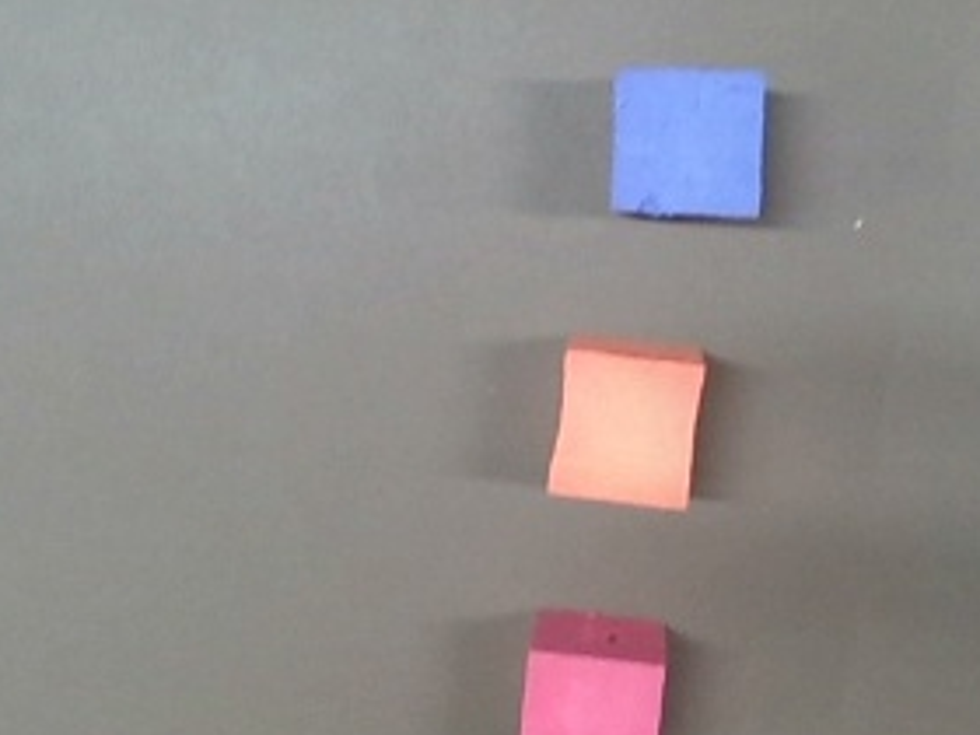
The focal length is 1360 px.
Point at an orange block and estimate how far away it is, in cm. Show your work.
Position in the image: (628, 393)
Edge pixels: (617, 503), (637, 343)
Size in pixels = √((637 − 617)² + (503 − 343)²) = 161 px
Physical size ≈ 6.8 cm
Distance from the camera = focal length × physical size ÷ size in pixels = 1360 × 6.8 ÷ 161 = 57.4 cm
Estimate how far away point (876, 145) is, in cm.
60.8
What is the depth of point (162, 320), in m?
0.628
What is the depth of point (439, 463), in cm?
63.3
